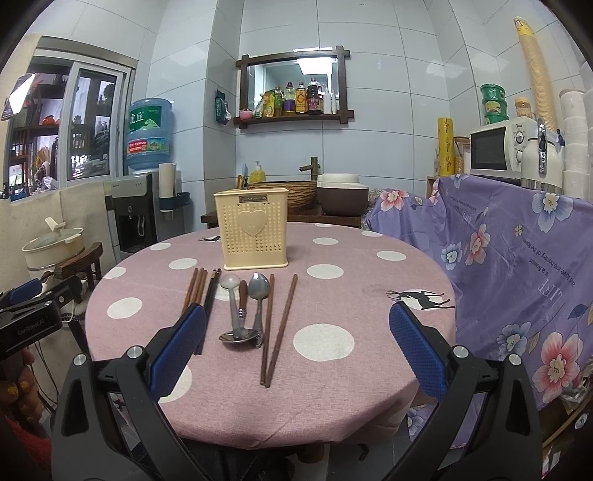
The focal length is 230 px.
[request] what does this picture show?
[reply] a robot's view of a tiled room with a round table that has a cream basket, some chopsticks and metal utensils on it.
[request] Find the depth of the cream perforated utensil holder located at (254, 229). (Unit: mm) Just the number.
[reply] 430
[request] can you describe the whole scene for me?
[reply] a round table with a spotted pink cloth stands in the middle of a tiled room, holding a cream basket, chopsticks and a few metal utensils. a water dispenser and a window are on the left, and a mirror with bottles in front of it hangs on the back wall. on the right, a microwave sits on a surface draped with a purple floral cloth, and dark robot arms reach in from the edges.
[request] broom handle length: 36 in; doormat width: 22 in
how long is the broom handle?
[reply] 36 in
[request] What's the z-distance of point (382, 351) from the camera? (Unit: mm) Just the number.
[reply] 219
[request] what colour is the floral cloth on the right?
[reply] it's purple.
